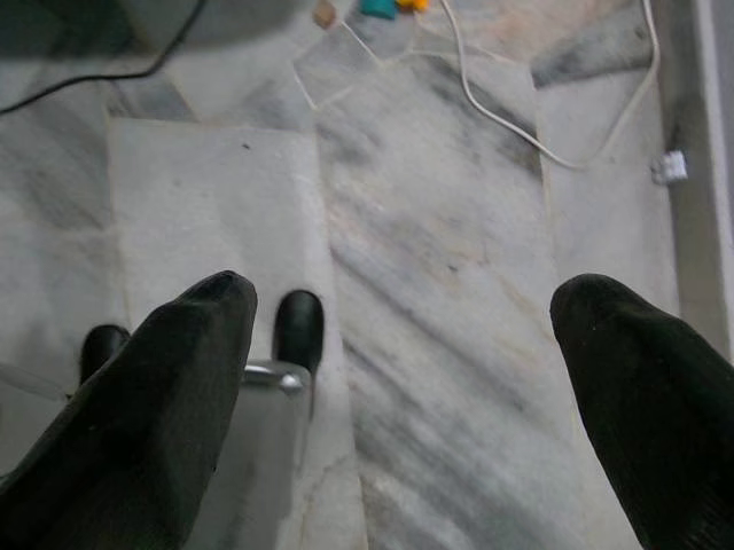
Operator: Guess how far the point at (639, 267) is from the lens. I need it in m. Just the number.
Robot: 0.674
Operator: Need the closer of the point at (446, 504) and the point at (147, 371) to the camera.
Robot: point at (147, 371)
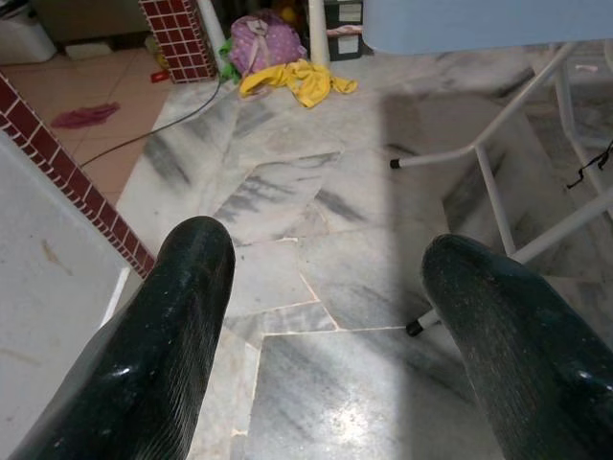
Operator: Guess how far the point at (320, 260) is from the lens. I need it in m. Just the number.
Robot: 0.948
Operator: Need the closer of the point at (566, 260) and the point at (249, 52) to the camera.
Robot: point at (566, 260)
